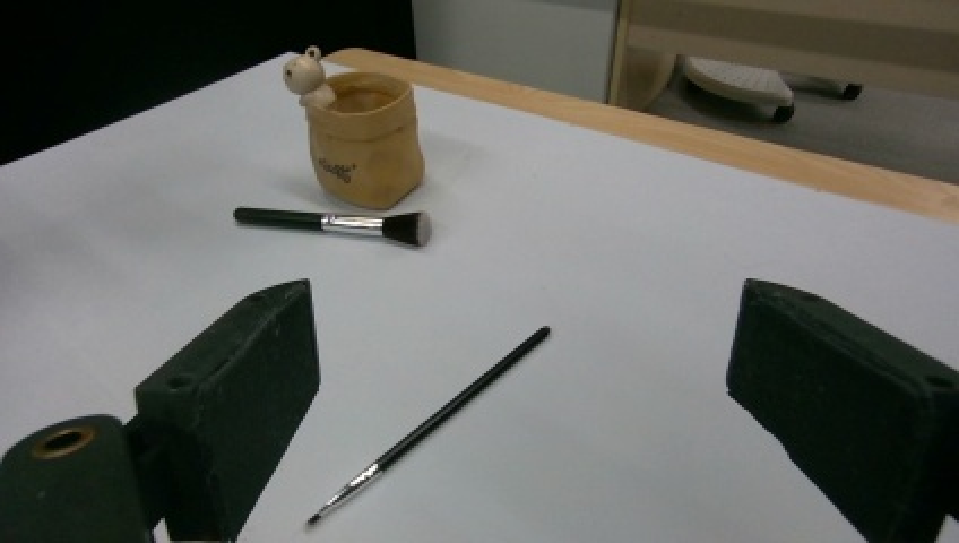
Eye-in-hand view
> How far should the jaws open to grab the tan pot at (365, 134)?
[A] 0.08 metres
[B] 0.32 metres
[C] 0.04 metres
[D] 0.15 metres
A
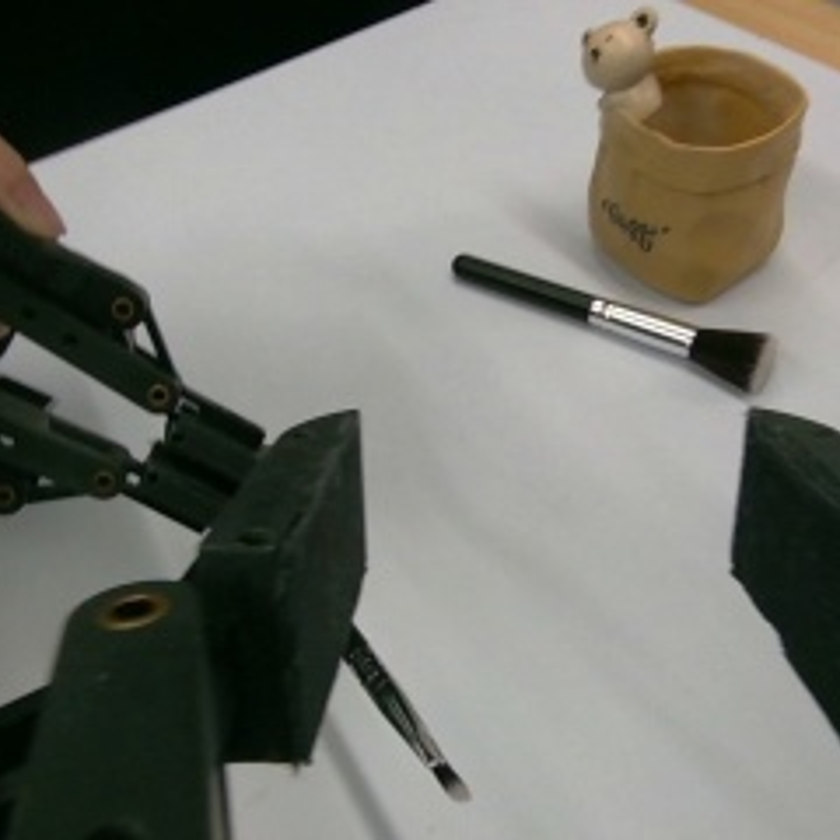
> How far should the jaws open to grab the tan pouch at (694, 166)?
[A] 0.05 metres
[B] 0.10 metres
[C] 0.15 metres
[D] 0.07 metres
D
